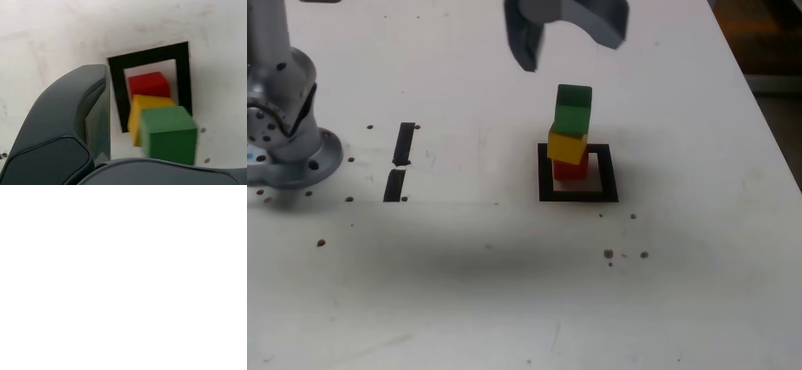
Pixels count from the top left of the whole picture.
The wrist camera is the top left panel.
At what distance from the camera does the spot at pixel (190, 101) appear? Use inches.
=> I'd estimate 12 inches.
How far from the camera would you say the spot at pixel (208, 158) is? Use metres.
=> Depth: 0.35 metres.
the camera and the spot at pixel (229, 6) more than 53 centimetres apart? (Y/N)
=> N
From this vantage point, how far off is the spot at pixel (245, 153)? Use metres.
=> 0.35 metres.
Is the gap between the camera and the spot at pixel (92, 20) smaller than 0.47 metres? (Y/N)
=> Y
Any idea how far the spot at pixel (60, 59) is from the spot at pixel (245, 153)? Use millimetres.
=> My estimate is 289 millimetres.
